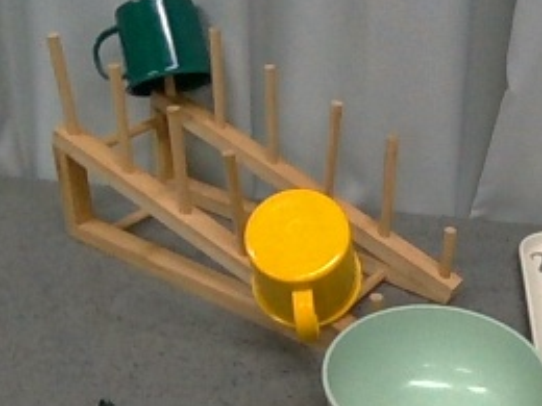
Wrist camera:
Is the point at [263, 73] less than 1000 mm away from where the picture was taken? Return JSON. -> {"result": true}
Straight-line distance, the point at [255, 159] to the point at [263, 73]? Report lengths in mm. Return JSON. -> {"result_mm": 97}
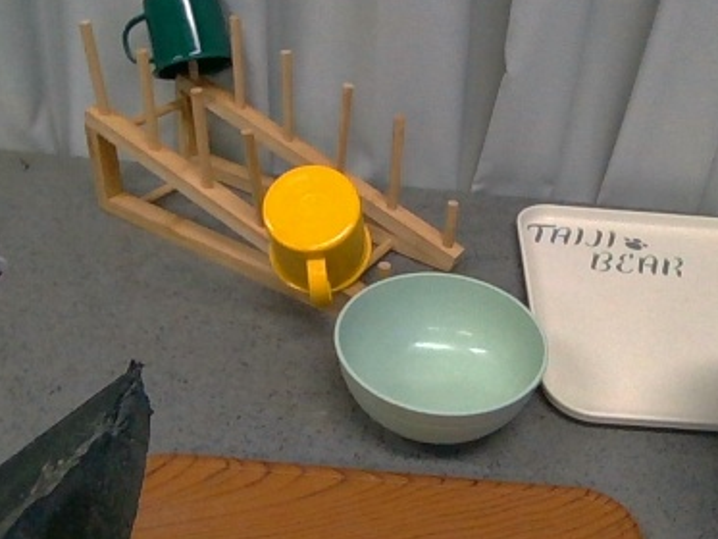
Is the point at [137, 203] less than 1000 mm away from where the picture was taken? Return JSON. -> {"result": true}
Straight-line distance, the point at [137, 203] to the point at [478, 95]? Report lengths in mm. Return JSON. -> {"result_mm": 333}
